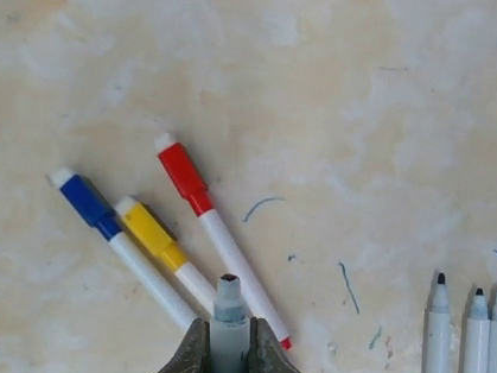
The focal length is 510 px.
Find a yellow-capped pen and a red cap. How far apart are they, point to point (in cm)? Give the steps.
Yellow-capped pen: at (142, 223), depth ≈ 23.1 cm
Red cap: at (173, 156), depth ≈ 22.9 cm
Gap across the image ≈ 3.3 cm
Depth gap = 23.1 − 22.9 = 0.2 cm
Straight-line distance = √(gap across the image² + depth gap²) = √(3.3² + 0.2²) = 3.3 cm
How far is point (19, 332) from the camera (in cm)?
25.3
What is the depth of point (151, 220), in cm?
23.1
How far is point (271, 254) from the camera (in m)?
0.24
